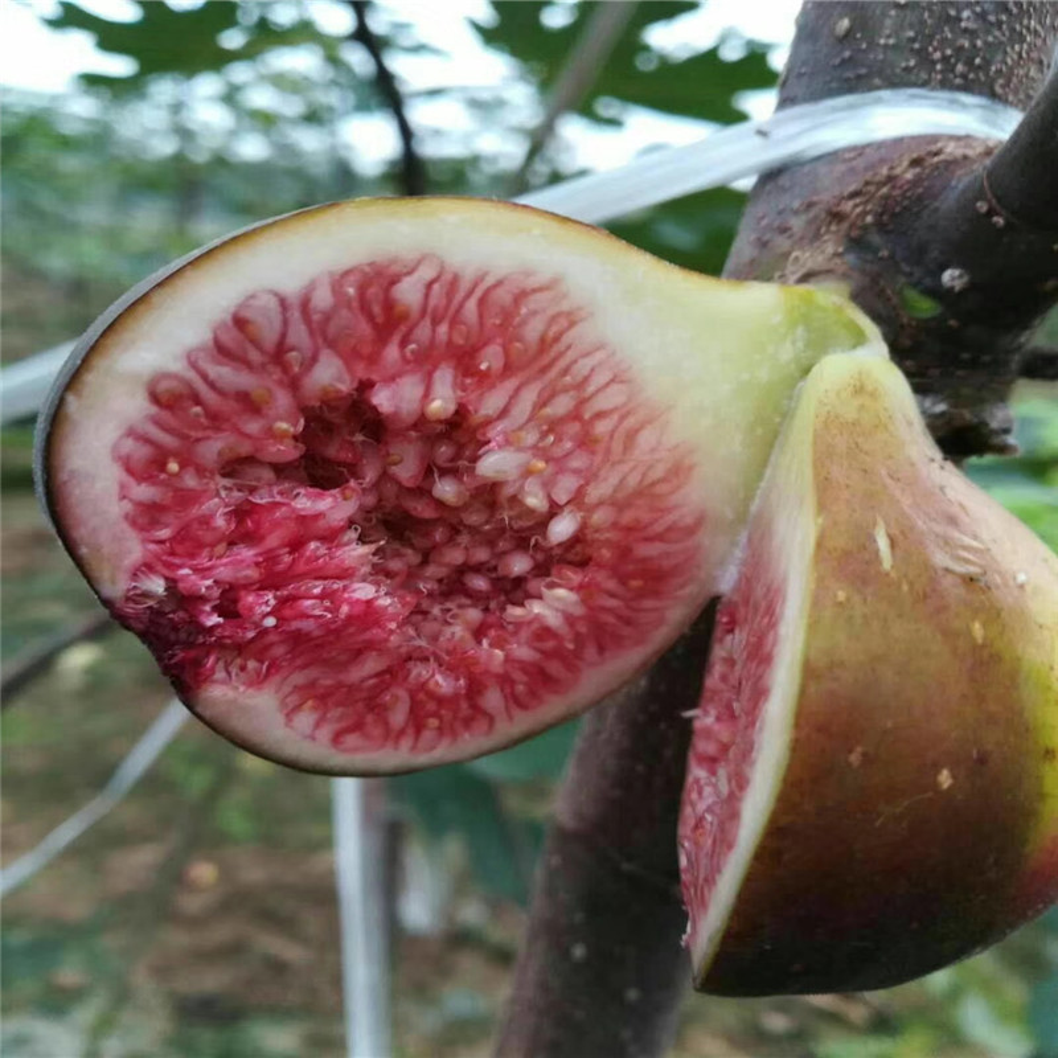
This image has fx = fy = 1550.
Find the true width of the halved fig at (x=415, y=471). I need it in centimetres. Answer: 4.9 centimetres.
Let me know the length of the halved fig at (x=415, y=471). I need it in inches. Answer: 2.9 inches.
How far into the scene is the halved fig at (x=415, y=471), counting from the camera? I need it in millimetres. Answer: 139 millimetres.
